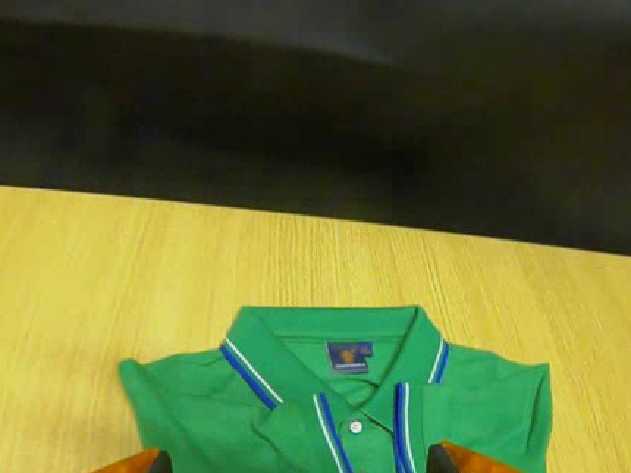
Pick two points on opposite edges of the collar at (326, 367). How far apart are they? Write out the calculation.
Physical size ≈ 14.1 cm
Edges: (235, 367), (442, 367)
Size in pixels = 442 - 235 = 207 px
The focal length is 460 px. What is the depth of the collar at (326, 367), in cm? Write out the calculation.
Depth = focal length × physical size / size in pixels = 460 × 14.1 / 207 = 31.3 cm
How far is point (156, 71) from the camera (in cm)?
30.3
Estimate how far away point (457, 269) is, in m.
0.41
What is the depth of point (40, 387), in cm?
25.2
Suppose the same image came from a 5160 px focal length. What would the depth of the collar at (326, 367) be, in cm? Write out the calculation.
Depth = focal length × physical size / size in pixels = 5160 × 14.1 / 207 = 351.5 cm
